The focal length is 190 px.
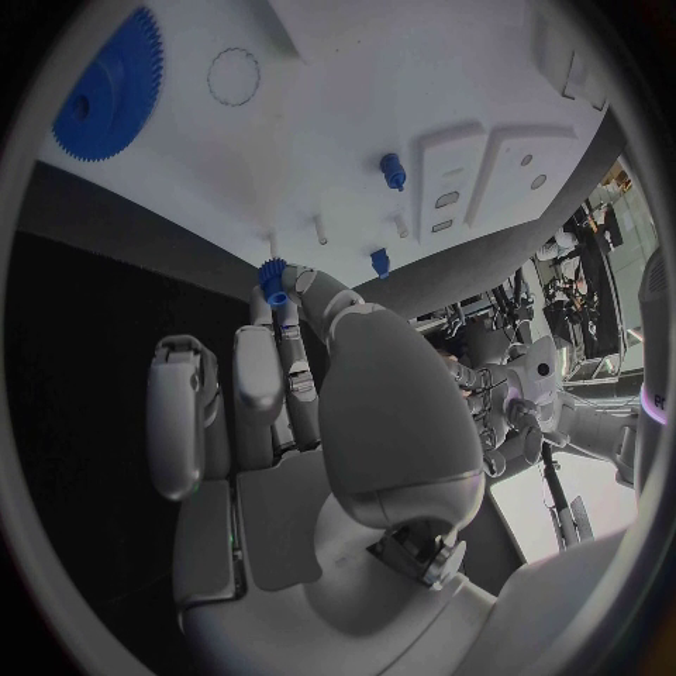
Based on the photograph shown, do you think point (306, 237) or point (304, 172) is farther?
point (306, 237)

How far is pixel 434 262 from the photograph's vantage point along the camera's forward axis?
0.902 feet

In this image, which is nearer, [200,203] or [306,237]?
[200,203]

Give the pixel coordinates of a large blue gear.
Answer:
(109, 83)

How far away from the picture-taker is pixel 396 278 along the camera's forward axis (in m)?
0.296

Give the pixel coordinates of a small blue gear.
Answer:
[269, 272]

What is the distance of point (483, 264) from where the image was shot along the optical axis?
1.045ft

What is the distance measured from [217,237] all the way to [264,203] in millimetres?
43

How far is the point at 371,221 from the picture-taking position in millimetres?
157

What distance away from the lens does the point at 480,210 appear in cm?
14.8

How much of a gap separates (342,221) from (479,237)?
20.8cm

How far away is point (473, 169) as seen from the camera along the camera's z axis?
104 mm

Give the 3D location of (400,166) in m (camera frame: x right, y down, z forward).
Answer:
(0.043, -0.087, 0.098)

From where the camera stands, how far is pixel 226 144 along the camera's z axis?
68mm

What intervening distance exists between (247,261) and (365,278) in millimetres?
161

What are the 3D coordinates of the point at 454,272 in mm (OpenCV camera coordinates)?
(242, -105, 327)

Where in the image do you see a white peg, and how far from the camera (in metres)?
(321, 227), 0.140 metres

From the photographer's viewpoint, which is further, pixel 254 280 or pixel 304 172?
pixel 254 280

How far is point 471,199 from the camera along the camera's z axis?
13.7 centimetres

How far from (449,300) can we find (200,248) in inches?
24.71
